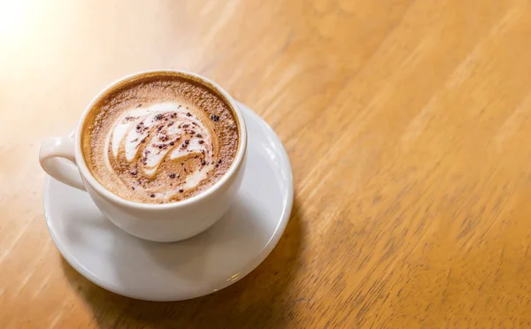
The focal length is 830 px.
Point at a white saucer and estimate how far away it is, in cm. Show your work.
Position in the image: (182, 256)
Edge pixels: (69, 262), (292, 202)
Span in pixels = sqrt((292 - 69)**2 + (262 - 202)**2) = 231 px
True span ~ 13.8 cm
Distance from the camera = focal length * true span / span in pixels = 830 * 13.8 / 231 = 49.6 cm
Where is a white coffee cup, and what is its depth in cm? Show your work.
Position in the image: (149, 213)
Edge pixels: (41, 165), (234, 197)
Span in pixels = sqrt((234 - 41)**2 + (197 - 165)**2) = 196 px
True span ~ 11.1 cm
Distance from the camera = focal length * true span / span in pixels = 830 * 11.1 / 196 = 47.0 cm
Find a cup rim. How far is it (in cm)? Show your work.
Position in the image: (174, 203)
Edge pixels: (77, 161), (245, 131)
Span in pixels = sqrt((245 - 77)**2 + (161 - 131)**2) = 171 px
True span ~ 9.6 cm
Distance from the camera = focal length * true span / span in pixels = 830 * 9.6 / 171 = 46.6 cm
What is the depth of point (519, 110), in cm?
58.8
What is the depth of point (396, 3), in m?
0.647
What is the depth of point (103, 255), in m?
0.491
